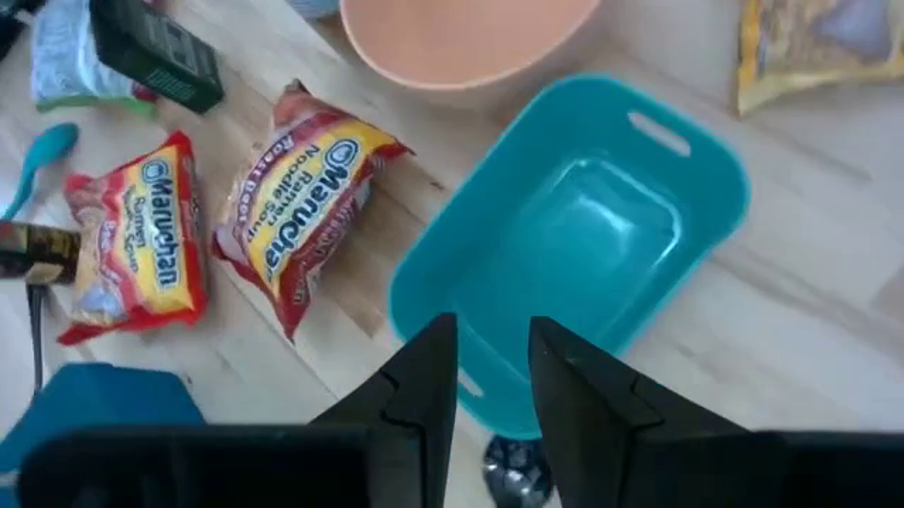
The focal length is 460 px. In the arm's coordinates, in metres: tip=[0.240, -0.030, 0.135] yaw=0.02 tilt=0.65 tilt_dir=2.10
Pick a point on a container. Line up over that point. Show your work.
Container: pixel (601, 199)
Where the gripper would land: (569, 340)
Offset right in the picture ≈ 0.021 m
Offset up in the picture ≈ 0.078 m
Picture right, in the arm's axes = (cos(yaw), sin(yaw)) = (cos(0.02), sin(0.02)) = (1.000, 0.020)
Picture up, in the arm's axes = (-sin(yaw), cos(yaw)) = (-0.020, 1.000)
Move = offset right × picture right + offset up × picture up = 0.021 × (1.000, 0.020) + 0.078 × (-0.020, 1.000) = (0.019, 0.078) m
Target = tip + move = (0.240, -0.030) + (0.019, 0.078) = (0.259, 0.048) m
Distance to move = √(0.019² + 0.078²) = 0.080 m
Lined up before the move (within 0.02 m)? 0.080 ≥ 0.02, so no
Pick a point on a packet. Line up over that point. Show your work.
Packet: pixel (300, 192)
Where the gripper would land: (569, 340)
Offset right in the picture ≈ -0.140 m
Offset up in the picture ≈ 0.084 m
Picture right, in the arm's axes = (cos(yaw), sin(yaw)) = (cos(0.02), sin(0.02)) = (1.000, 0.020)
Picture up, in the arm's axes = (-sin(yaw), cos(yaw)) = (-0.020, 1.000)
Move = offset right × picture right + offset up × picture up = -0.140 × (1.000, 0.020) + 0.084 × (-0.020, 1.000) = (-0.142, 0.081) m
Target = tip + move = (0.240, -0.030) + (-0.142, 0.081) = (0.098, 0.051) m
Distance to move = √((-0.142)² + 0.081²) = 0.163 m
Lined up before the move (within 0.02 m)? 0.163 ≥ 0.02, so no
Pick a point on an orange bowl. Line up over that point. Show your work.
Orange bowl: pixel (469, 51)
Where the gripper would land: (569, 340)
Offset right in the picture ≈ -0.051 m
Offset up in the picture ≈ 0.180 m
Picture right, in the arm's axes = (cos(yaw), sin(yaw)) = (cos(0.02), sin(0.02)) = (1.000, 0.020)
Picture up, in the arm's axes = (-sin(yaw), cos(yaw)) = (-0.020, 1.000)
Move = offset right × picture right + offset up × picture up = -0.051 × (1.000, 0.020) + 0.180 × (-0.020, 1.000) = (-0.055, 0.179) m
Target = tip + move = (0.240, -0.030) + (-0.055, 0.179) = (0.185, 0.149) m
Distance to move = √((-0.055)² + 0.179²) = 0.187 m
Lined up before the move (within 0.02 m)? 0.187 ≥ 0.02, so no
